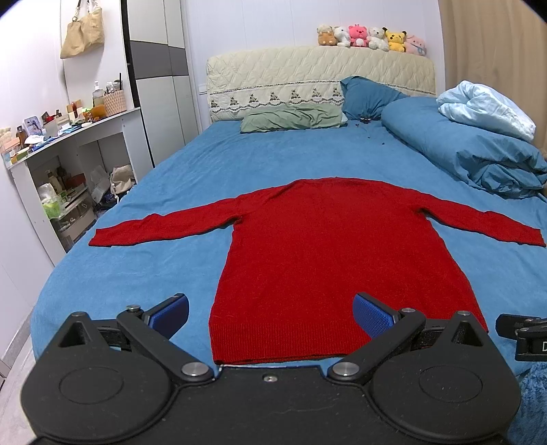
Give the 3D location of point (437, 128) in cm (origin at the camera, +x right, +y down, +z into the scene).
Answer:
(62.4, -39.9, 73.1)

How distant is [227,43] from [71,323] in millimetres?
2114

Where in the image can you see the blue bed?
(212, 164)

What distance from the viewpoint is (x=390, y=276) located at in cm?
37.1

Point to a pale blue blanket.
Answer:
[485, 109]

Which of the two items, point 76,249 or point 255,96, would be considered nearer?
point 76,249

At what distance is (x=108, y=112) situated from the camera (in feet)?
2.944

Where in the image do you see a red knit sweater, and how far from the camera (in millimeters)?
(328, 253), 441 millimeters

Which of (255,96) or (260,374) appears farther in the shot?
(255,96)

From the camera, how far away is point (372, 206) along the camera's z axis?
1.836ft

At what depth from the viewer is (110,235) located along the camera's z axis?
54.8 cm

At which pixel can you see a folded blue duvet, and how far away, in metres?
[471,154], 0.567 metres

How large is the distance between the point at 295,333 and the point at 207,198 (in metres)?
0.494

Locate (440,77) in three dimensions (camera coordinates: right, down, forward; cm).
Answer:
(127.9, -119.6, 129.4)

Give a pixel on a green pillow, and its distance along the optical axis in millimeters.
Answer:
(291, 118), 1365 millimeters

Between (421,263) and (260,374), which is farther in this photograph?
(421,263)

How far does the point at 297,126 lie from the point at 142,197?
0.997 meters

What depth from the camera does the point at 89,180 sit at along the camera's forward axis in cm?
107.1

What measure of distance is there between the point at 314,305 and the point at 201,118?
74.63 inches

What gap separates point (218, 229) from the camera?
0.546 metres

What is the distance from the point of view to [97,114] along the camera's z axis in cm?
84.3

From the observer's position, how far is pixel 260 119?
4.581ft
